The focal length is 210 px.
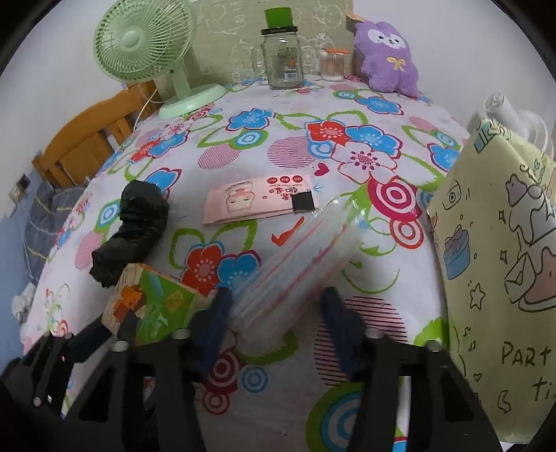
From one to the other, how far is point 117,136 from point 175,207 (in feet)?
2.138

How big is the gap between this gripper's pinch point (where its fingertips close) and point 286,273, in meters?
0.016

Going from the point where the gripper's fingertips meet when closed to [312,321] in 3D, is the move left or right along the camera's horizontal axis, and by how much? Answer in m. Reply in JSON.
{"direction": "right", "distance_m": 0.020}

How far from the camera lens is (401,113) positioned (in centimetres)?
25.5

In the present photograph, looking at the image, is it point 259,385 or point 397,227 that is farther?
point 397,227

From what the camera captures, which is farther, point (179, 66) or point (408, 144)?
point (179, 66)

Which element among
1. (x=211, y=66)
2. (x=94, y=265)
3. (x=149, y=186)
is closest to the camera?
(x=94, y=265)

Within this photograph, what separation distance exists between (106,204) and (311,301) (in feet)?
0.928

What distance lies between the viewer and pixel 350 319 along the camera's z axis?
0.283 ft

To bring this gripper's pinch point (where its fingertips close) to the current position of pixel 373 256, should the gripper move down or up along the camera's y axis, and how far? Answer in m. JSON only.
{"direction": "up", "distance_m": 0.024}

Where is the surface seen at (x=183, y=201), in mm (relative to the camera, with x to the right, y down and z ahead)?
(-90, -35, 192)

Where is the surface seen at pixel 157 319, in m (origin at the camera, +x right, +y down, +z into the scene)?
(-0.069, 0.047, 0.104)

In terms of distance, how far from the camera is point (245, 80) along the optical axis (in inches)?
17.61

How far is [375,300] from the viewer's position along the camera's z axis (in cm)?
11.8

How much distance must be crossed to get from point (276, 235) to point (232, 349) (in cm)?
8.4

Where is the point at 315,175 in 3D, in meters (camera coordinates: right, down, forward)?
(0.035, -0.057, 0.186)

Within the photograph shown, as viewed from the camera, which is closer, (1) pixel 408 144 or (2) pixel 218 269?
(2) pixel 218 269

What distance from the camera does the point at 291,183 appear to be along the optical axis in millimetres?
173

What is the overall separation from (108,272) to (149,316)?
5.6cm

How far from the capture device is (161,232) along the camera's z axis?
0.527 ft

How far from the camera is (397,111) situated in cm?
26.1

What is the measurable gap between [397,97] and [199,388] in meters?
0.507

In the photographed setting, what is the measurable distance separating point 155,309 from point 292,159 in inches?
7.03

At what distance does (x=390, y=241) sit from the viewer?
13.8 cm

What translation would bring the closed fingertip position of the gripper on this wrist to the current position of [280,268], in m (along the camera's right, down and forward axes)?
(0.001, -0.017, 0.006)

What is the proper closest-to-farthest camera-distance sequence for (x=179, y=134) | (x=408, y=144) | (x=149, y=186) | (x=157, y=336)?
(x=157, y=336), (x=149, y=186), (x=408, y=144), (x=179, y=134)

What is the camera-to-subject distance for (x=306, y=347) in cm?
10.9
